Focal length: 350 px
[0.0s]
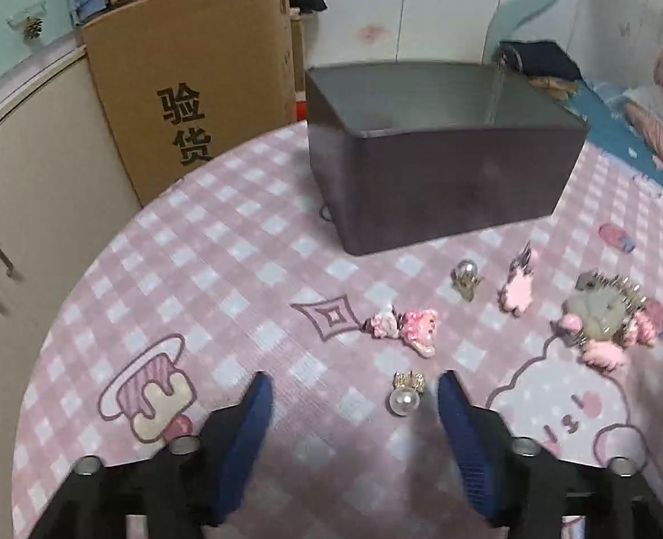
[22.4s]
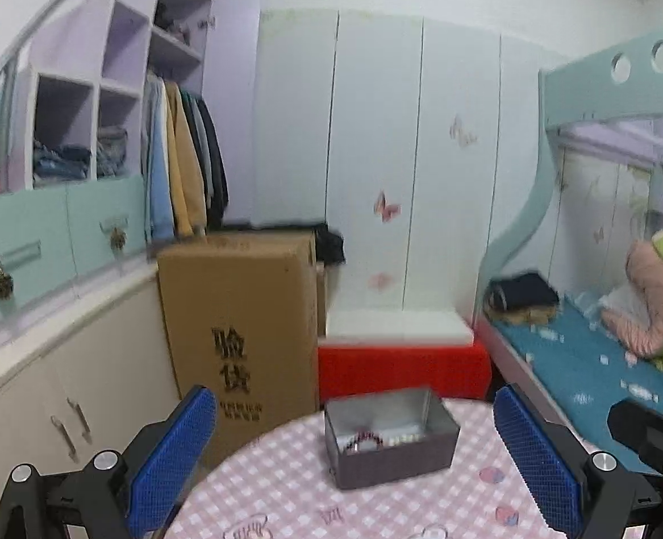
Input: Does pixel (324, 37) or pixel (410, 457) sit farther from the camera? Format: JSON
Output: {"answer": "pixel (324, 37)"}
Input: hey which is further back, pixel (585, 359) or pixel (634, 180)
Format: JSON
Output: {"answer": "pixel (634, 180)"}
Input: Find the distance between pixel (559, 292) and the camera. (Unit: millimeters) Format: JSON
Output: {"answer_mm": 1667}
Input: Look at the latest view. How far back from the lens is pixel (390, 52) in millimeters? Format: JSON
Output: {"answer_mm": 1424}
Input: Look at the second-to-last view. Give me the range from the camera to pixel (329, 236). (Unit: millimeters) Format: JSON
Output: {"answer_mm": 187}
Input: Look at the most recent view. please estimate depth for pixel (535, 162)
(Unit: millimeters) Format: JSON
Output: {"answer_mm": 1508}
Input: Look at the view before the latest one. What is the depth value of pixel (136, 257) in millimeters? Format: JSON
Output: {"answer_mm": 186}
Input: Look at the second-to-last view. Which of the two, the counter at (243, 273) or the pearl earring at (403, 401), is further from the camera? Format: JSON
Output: {"answer": "counter"}
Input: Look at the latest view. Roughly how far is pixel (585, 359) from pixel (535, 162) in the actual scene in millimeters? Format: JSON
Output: {"answer_mm": 1002}
